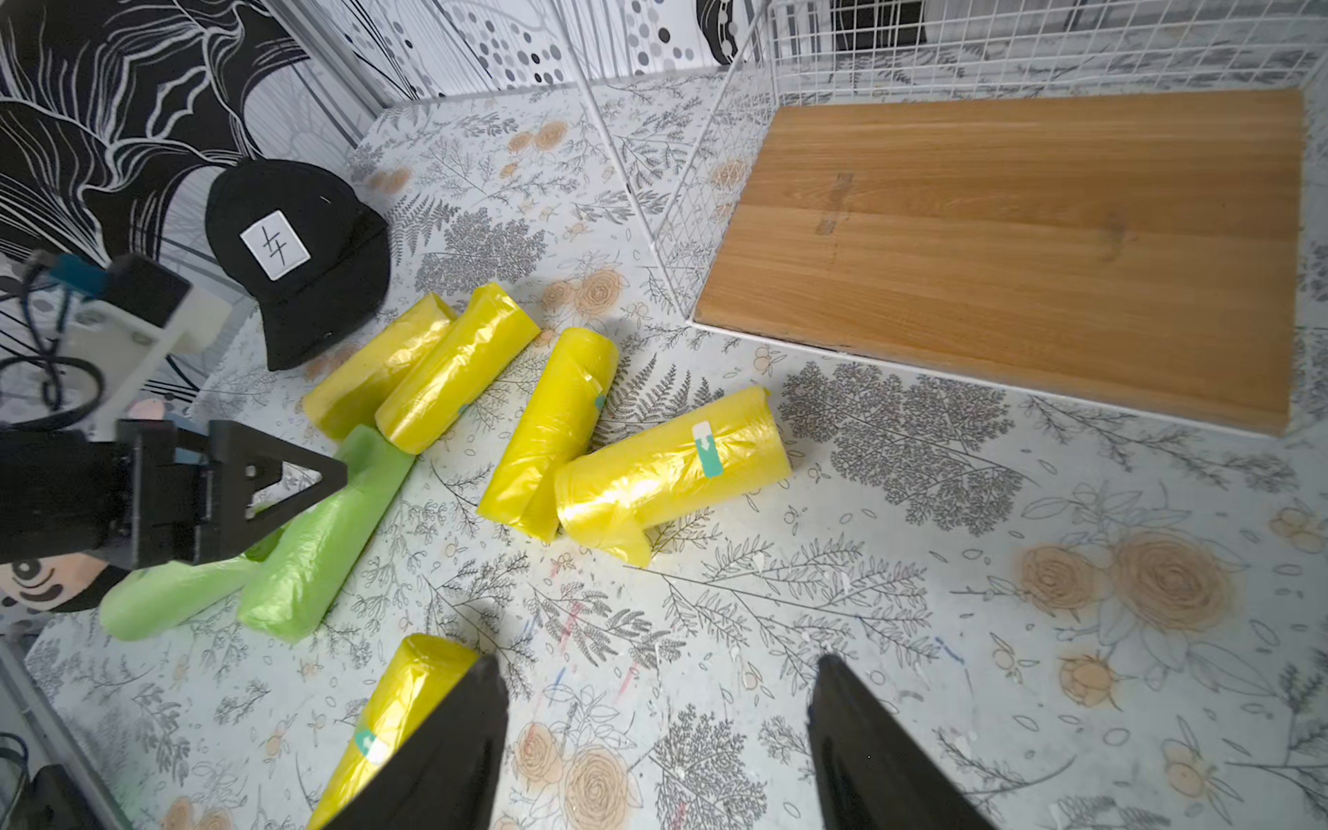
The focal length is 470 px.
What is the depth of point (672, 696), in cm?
25.4
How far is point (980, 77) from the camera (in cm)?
33.6
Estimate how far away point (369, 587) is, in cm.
35.1
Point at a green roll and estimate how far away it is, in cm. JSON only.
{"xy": [288, 597], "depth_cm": 32.3}
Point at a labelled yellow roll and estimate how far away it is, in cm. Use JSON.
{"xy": [555, 427], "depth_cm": 29.7}
